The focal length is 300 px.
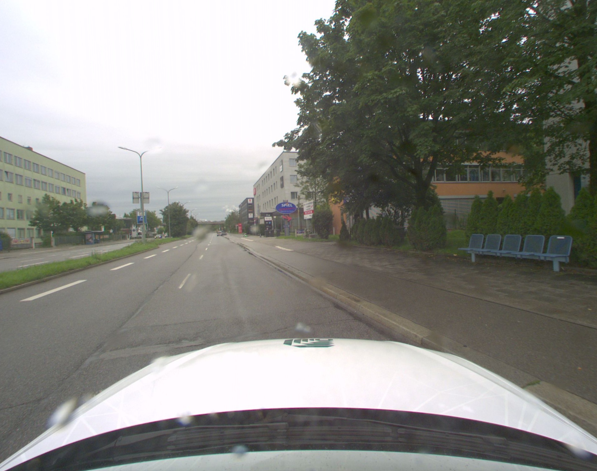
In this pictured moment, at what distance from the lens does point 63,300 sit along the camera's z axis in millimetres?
7343

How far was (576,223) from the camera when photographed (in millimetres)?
6249

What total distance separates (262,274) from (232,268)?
2466 millimetres

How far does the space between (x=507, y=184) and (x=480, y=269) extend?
27.6 m

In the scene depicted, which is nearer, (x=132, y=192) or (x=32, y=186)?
(x=132, y=192)

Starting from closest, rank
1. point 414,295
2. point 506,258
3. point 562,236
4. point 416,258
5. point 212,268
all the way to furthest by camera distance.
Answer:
point 414,295
point 562,236
point 506,258
point 416,258
point 212,268

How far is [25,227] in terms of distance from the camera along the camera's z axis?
5842cm

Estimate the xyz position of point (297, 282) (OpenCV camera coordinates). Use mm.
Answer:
(-26, 1304, 8613)

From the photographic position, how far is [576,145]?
866cm

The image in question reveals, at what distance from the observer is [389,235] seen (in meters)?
13.4

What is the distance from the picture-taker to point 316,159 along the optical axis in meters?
14.6

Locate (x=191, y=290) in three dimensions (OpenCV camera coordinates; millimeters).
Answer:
(-2791, 1413, 7992)

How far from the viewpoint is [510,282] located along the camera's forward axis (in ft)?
20.2

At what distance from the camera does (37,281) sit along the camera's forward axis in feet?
33.2

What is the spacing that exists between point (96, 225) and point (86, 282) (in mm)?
77823

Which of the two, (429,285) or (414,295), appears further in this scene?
(429,285)

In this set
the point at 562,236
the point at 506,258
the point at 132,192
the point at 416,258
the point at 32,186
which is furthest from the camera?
the point at 32,186

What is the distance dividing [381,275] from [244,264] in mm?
6897

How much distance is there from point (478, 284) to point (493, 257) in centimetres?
289

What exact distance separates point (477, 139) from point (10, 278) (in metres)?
14.1

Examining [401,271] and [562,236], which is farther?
[401,271]

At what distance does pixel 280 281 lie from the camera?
8906 mm

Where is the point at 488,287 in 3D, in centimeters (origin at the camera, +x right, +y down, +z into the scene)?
(374, 100, 592)
